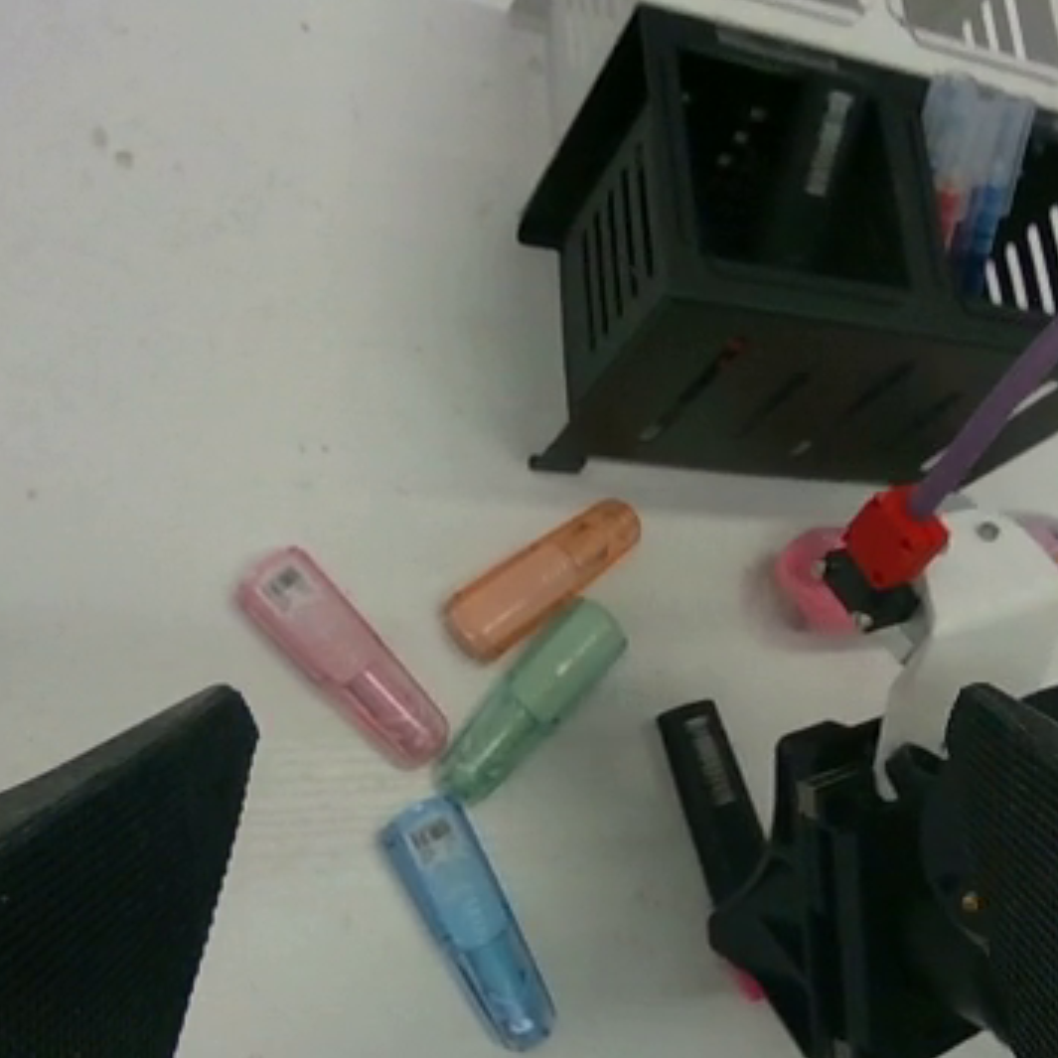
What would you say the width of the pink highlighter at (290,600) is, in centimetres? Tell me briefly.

Probably around 2.6 cm.

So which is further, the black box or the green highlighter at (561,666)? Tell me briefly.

That would be the green highlighter.

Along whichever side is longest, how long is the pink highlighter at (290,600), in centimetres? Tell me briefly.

around 8.6 cm

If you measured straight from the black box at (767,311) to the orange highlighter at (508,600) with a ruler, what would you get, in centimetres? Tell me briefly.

Somewhere around 13.6 cm.

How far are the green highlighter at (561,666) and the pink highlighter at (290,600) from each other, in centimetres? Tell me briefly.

About 9.4 cm.

